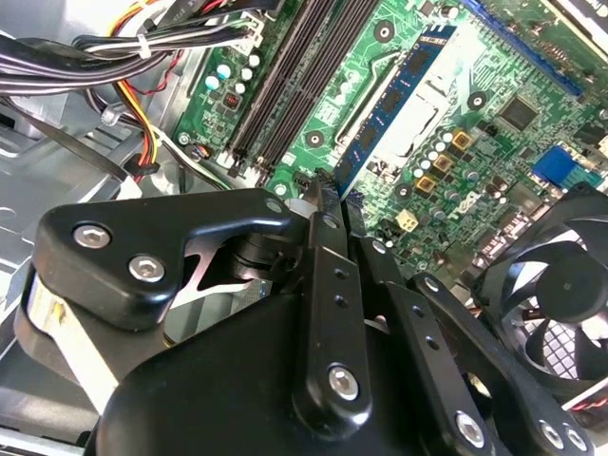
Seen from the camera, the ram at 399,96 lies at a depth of 0.15 metres.
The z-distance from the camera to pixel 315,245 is 0.11 metres.
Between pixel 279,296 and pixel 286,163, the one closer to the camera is pixel 279,296.
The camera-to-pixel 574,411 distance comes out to 0.18 metres.
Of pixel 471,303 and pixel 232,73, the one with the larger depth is pixel 471,303.
